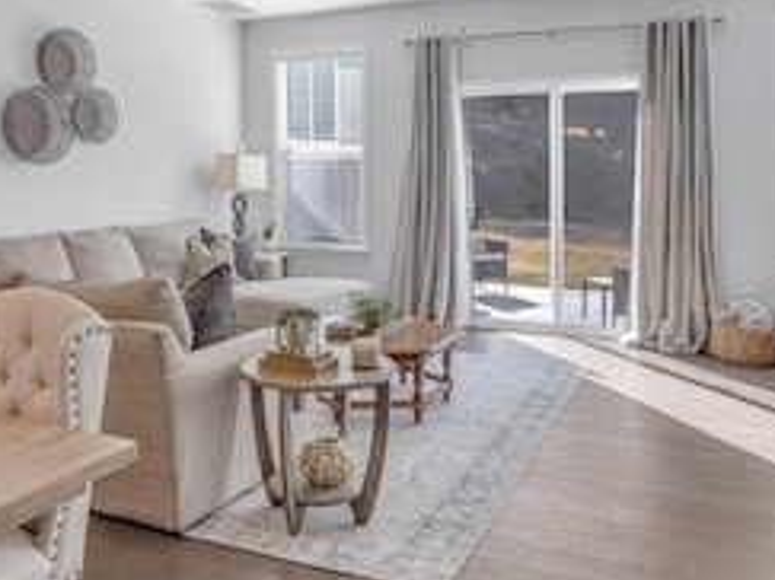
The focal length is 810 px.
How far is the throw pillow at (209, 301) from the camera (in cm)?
332.6
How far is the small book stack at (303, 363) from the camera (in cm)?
300.2
